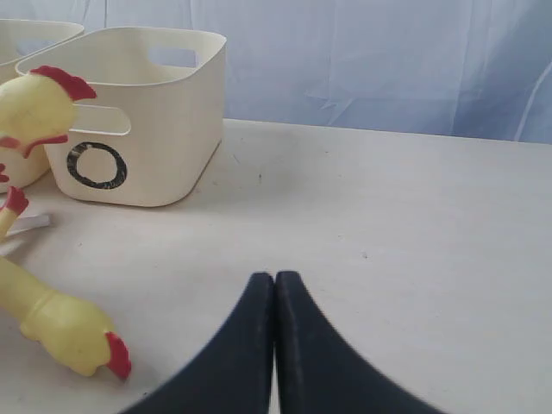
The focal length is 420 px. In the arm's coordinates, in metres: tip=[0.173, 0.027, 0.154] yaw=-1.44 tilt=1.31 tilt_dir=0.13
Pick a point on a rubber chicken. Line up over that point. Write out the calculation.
Rubber chicken: at (37, 108)
Spot straight below the gripper: below the image
Offset right in the image ~ -0.166 m
Offset up in the image ~ 0.203 m
Image right, in the arm's axes = (cos(yaw), sin(yaw)) = (cos(-1.44), sin(-1.44)) = (0.130, -0.991)
Image up, in the arm's axes = (-sin(yaw), cos(yaw)) = (0.991, 0.130)
Move = offset right * image right + offset up * image up = -0.166 * (0.130, -0.991) + 0.203 * (0.991, 0.130) = (0.180, 0.191) m
New position = tip + move = (0.173, 0.027) + (0.180, 0.191) = (0.353, 0.218) m
Length of the move = sqrt(0.180**2 + 0.191**2) = 0.262 m
Lined up already (within 0.02 m)? 0.262 >= 0.02, so no
